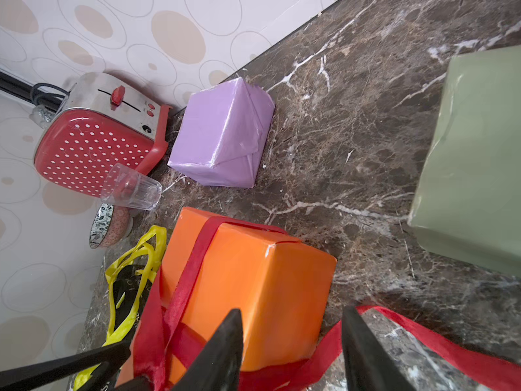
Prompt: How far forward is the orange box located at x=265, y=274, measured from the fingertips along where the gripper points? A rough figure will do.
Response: 2in

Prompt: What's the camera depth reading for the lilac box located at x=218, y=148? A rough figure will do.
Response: 11in

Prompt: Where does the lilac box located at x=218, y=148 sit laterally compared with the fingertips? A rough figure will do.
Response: Left 4in

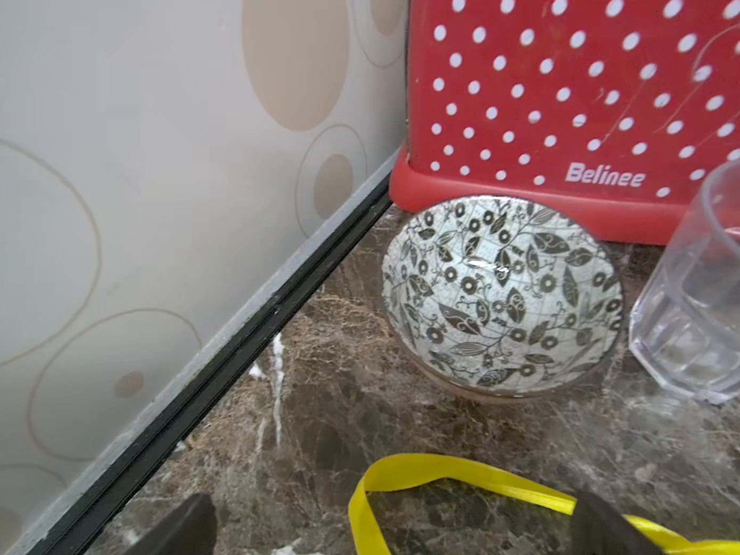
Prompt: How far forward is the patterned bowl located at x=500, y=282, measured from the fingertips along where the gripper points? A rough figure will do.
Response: 6in

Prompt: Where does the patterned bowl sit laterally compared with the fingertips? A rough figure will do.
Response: Right 3in

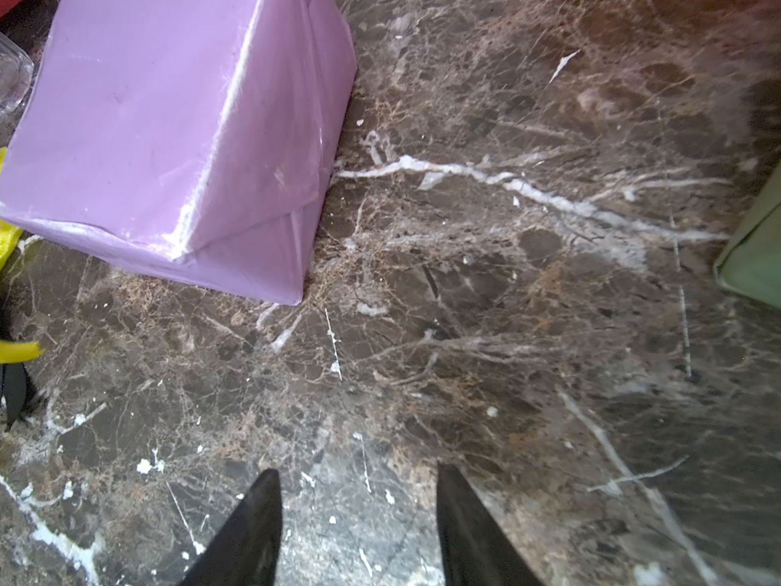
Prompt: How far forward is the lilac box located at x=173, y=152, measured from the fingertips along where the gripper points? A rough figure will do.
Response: 3in

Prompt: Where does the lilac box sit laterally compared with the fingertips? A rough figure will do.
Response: Left 3in

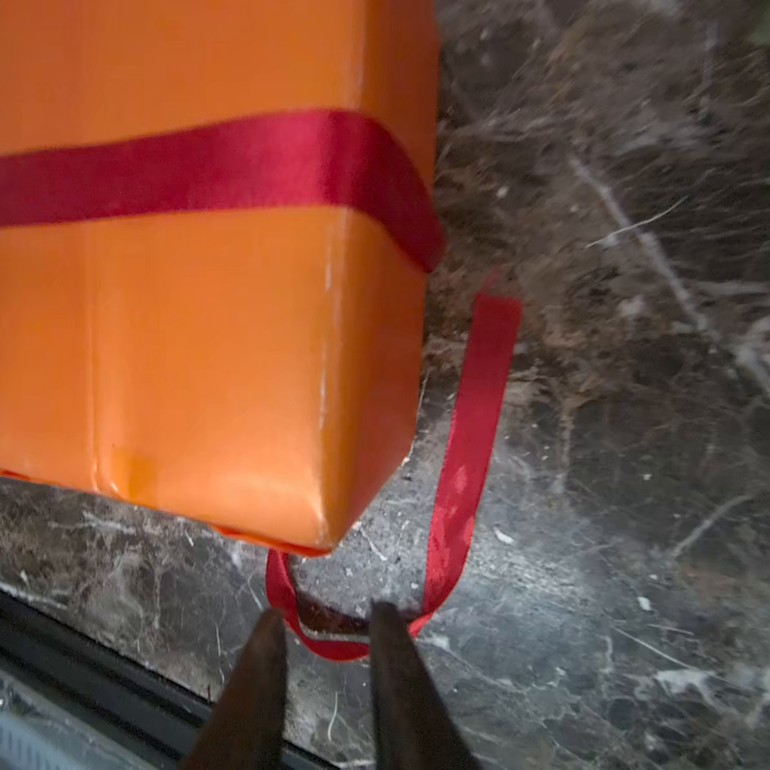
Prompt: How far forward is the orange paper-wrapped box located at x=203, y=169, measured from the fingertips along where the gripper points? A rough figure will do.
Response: 2in

